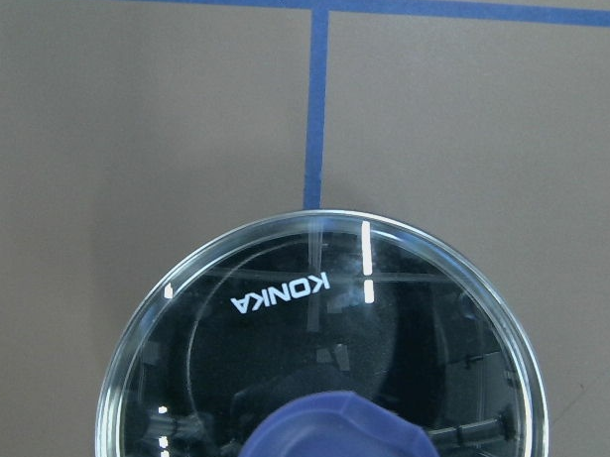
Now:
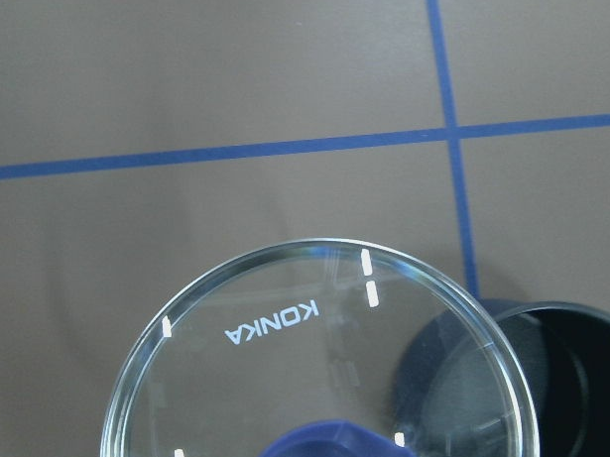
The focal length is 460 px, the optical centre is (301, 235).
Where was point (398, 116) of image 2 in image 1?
out of view
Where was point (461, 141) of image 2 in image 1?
[327, 13]
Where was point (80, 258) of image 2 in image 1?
out of view
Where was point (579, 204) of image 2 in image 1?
[480, 123]
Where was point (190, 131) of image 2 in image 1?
out of view
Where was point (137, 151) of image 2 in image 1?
out of view
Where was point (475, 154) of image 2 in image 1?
[344, 33]
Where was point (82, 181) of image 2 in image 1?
out of view
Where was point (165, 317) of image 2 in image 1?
moved
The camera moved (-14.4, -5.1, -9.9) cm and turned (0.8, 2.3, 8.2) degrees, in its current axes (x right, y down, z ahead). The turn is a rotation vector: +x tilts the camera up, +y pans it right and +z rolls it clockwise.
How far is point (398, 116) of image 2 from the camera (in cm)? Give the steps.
Match in image 1: out of view, so can't triangulate
Estimated depth ≈ 37.0 cm
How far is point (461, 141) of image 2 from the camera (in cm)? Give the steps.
Match in image 1: (327, 13)
Lens distortion: small
Without the rotation = (327, 13) rotated by (-0.8, -2.3, -8.2) degrees = (277, 21)
Shift in x = 277 - 461 = -184 px
Pixels from centre = 277 - 301 = -24 px
Depth = (focal length * move right - pixels from centre * move ahead) / shift = (460 * (-14.4) - (-24) * (-9.9)) / (-184) = (-6624 - 237.6) / (-184) = -6861.6 / (-184) = 37.3 cm
